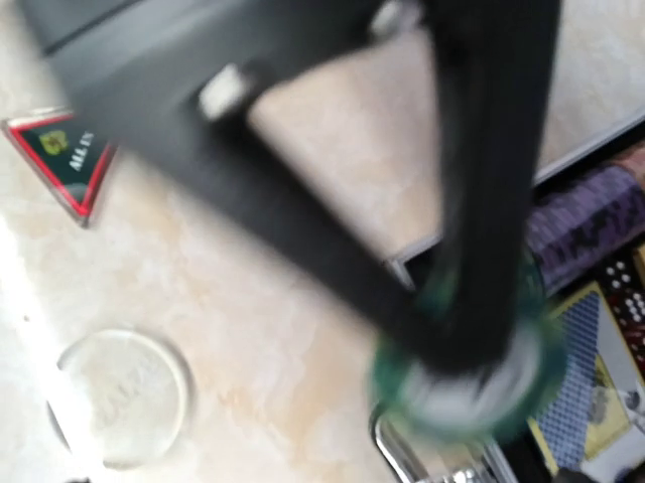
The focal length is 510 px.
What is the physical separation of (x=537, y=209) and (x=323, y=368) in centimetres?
11.8

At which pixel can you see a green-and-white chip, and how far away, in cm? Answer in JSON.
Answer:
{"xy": [474, 388], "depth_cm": 8.9}

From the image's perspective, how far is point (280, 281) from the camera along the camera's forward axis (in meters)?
0.230

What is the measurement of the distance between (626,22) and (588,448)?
0.252m

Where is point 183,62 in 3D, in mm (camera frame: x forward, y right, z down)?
(53, -14, -19)

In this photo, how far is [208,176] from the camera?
0.062 meters

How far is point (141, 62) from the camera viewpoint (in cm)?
5.2

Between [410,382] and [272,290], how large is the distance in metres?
0.144

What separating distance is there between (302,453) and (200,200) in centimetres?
18.5

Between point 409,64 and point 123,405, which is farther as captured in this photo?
point 409,64

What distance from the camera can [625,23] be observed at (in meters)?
0.279

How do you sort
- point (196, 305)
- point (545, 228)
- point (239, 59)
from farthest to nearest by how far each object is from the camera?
point (196, 305), point (545, 228), point (239, 59)

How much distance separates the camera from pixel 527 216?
0.072 m

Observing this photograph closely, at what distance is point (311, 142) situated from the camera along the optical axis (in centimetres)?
24.2

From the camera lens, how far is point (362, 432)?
0.734ft

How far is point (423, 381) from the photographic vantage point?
89 millimetres

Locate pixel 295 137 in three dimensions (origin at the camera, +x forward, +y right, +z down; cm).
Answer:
(24.1, -1.0, -5.0)

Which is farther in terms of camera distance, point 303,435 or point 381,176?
point 381,176
